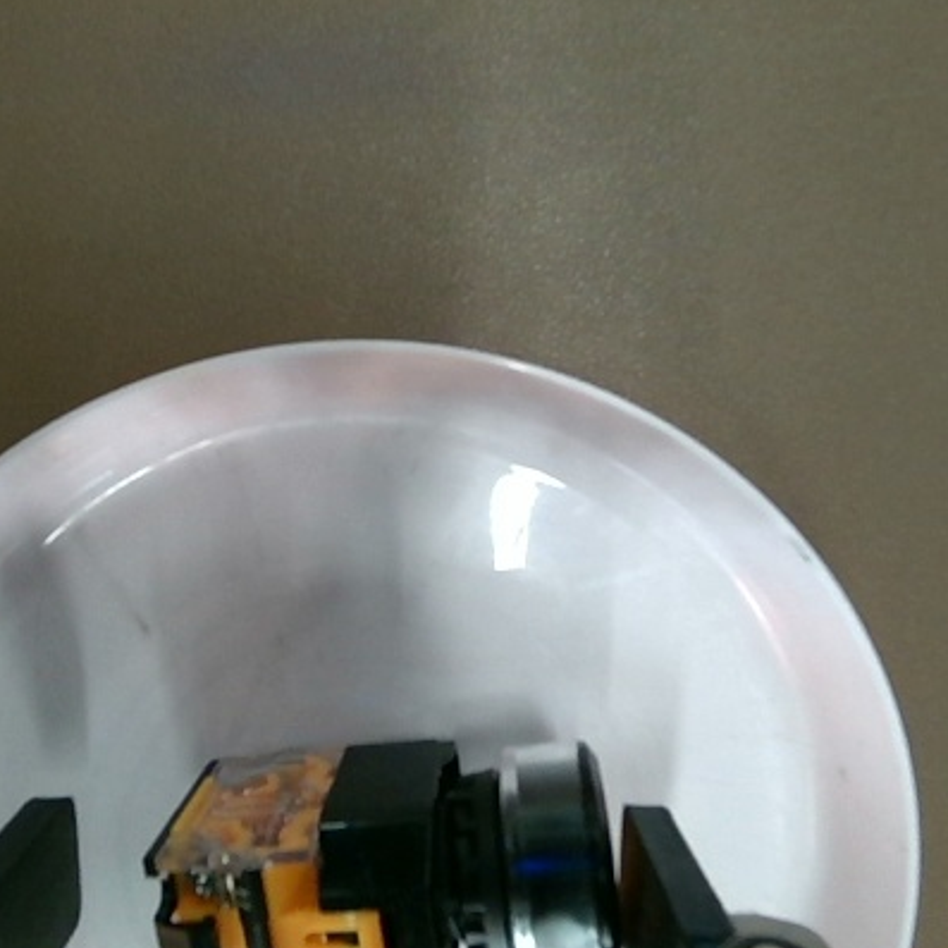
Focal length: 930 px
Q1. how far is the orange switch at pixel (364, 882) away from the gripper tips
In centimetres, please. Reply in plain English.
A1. The distance from the fingertips to the orange switch at pixel (364, 882) is 3.3 centimetres.

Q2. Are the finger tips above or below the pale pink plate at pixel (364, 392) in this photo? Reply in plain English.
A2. In the photo, the finger tips are below the pale pink plate at pixel (364, 392).

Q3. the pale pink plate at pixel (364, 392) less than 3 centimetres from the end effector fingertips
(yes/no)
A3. no

